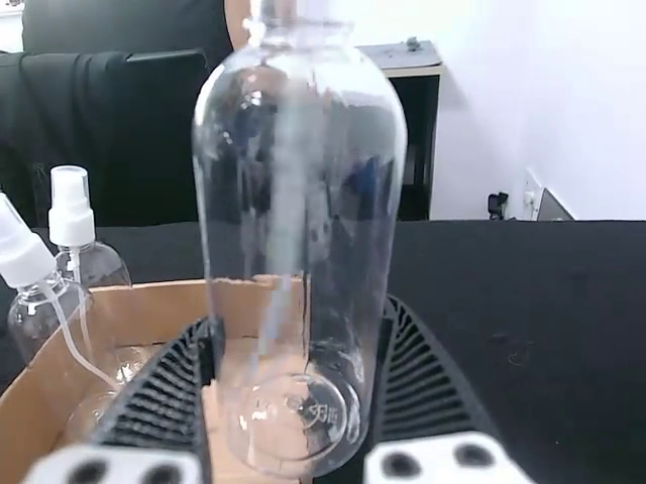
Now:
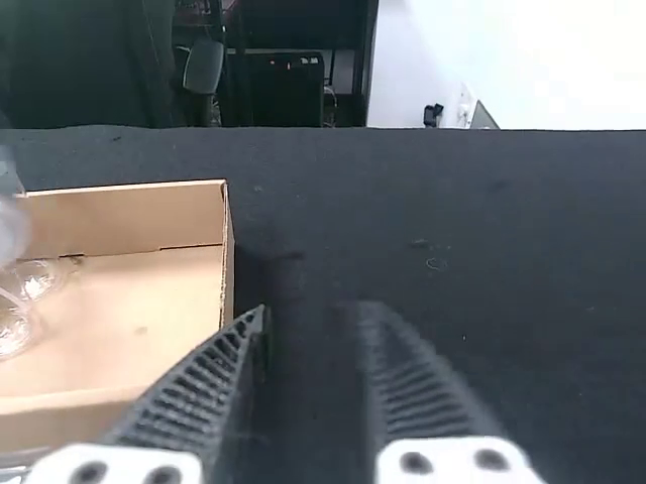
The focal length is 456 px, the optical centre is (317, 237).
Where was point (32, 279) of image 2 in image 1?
[128, 365]
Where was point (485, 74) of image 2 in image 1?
[550, 163]
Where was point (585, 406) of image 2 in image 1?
out of view
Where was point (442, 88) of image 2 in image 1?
[505, 176]
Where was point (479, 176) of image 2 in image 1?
[557, 270]
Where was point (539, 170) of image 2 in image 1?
[621, 264]
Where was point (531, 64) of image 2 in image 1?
[598, 153]
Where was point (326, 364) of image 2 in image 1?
hidden
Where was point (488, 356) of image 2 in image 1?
[583, 462]
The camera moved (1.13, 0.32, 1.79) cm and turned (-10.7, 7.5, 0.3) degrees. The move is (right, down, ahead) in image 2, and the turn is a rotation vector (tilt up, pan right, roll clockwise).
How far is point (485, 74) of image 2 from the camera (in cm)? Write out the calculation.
Same point in image 1: (550, 163)
Lens distortion: small
With the camera's turn undone = (550, 163) rotated by (10.7, -7.5, -0.3) degrees = (487, 78)
Parallax in y = 78 - 74 = 4 px, too small to triangulate
Depth: about 112.5 cm
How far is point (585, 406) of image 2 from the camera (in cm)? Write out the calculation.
Same point in image 1: out of view, so can't triangulate
Depth: about 22.7 cm
